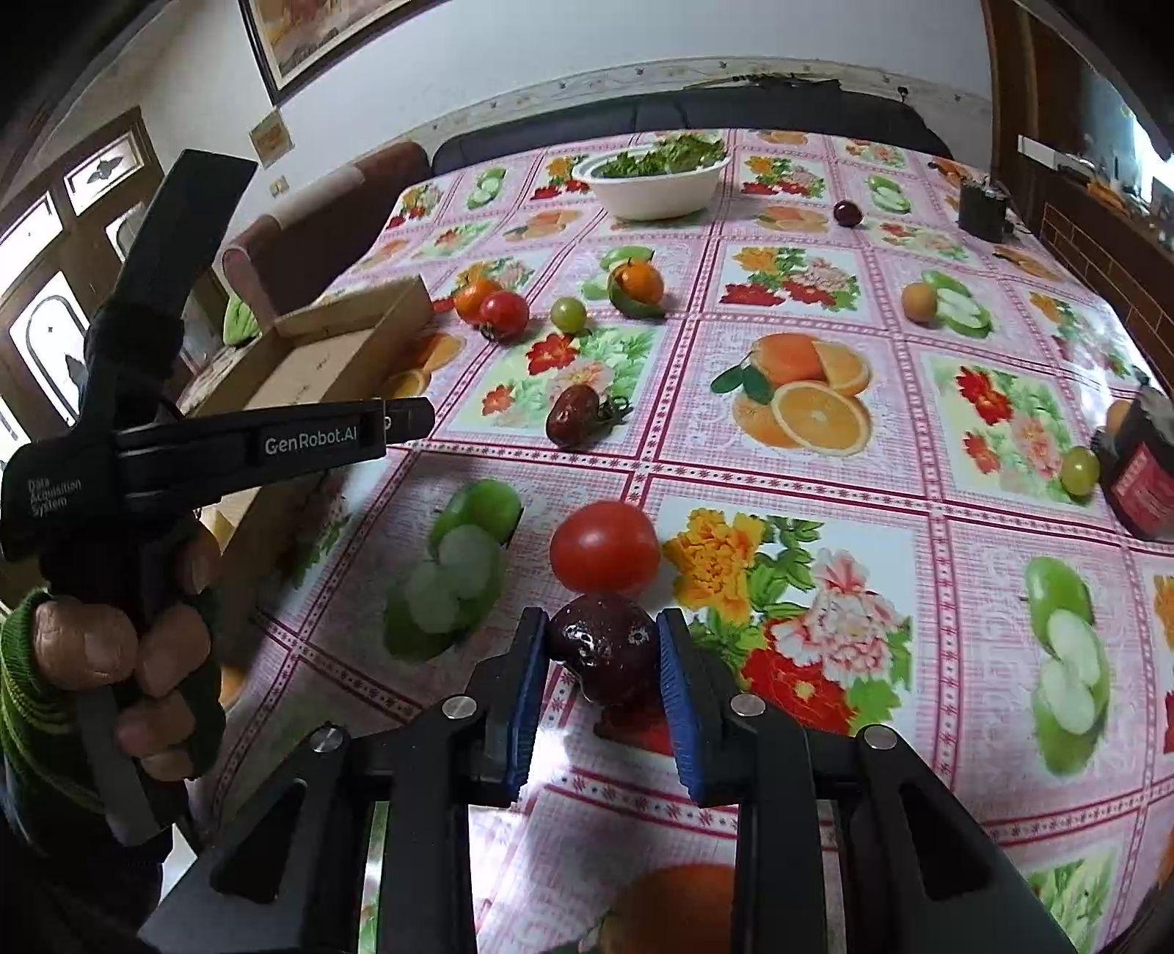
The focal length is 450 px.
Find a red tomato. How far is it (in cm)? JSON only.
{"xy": [605, 548], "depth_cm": 13.5}
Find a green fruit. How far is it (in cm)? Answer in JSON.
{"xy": [569, 312], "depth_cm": 25.0}
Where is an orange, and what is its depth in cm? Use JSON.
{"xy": [825, 422], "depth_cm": 17.9}
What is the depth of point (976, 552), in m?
0.126
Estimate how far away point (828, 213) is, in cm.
32.4
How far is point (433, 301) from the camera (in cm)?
34.6
